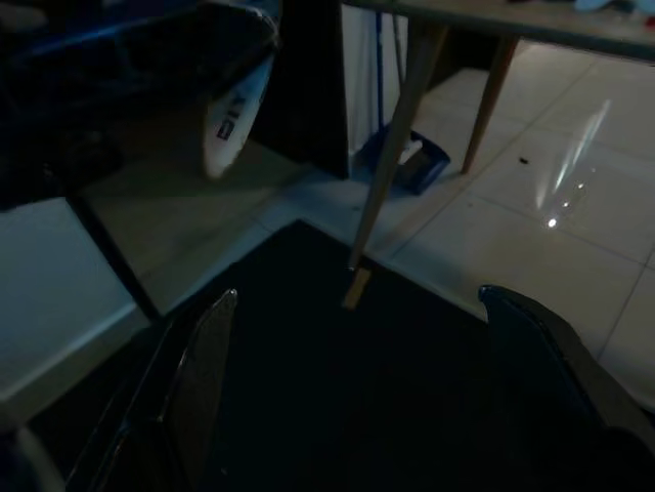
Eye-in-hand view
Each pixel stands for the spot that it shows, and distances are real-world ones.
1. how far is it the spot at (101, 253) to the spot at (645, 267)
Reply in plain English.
A straight line from the spot at (101, 253) to the spot at (645, 267) would be 136.1 centimetres long.
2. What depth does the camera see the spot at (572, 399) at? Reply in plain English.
The range from the camera to the spot at (572, 399) is 7.1 centimetres.
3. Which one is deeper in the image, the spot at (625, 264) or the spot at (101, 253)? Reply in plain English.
Of the pair the spot at (101, 253) and the spot at (625, 264), the one farther out is the spot at (625, 264).
